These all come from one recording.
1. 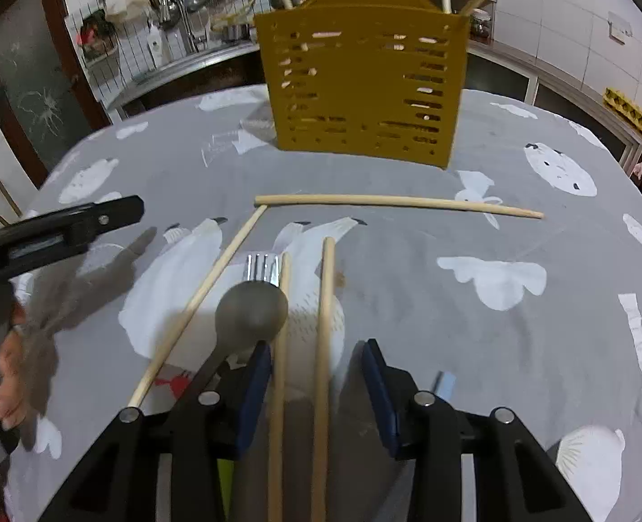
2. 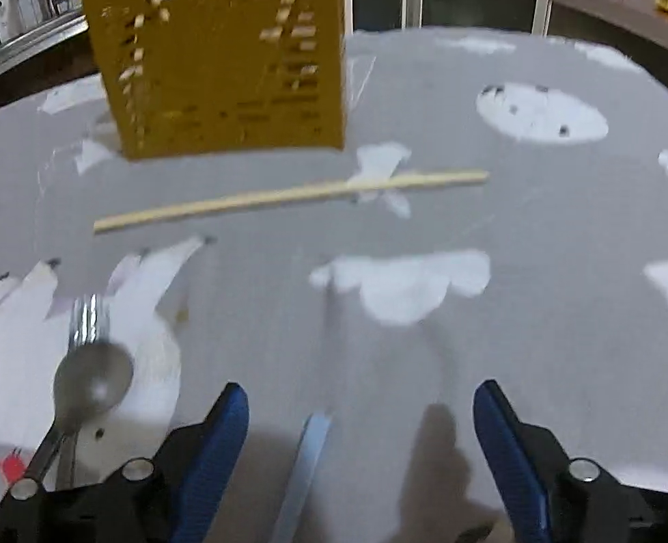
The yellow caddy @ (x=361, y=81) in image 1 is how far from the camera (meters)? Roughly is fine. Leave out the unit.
0.17

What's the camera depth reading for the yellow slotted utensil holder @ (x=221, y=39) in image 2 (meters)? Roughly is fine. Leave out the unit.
0.20

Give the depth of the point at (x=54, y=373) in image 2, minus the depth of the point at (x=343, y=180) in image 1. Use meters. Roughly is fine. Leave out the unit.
-0.05

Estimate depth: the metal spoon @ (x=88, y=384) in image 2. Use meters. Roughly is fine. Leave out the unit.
0.15

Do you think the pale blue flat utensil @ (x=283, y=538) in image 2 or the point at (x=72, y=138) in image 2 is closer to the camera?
pale blue flat utensil @ (x=283, y=538) in image 2

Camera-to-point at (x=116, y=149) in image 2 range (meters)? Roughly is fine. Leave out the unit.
0.27

